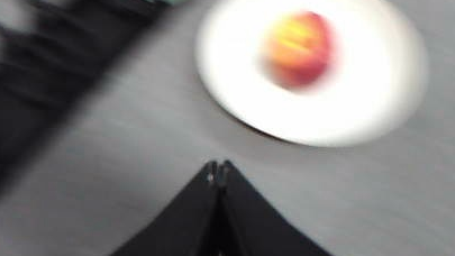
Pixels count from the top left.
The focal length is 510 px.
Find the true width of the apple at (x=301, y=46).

approximately 64 mm

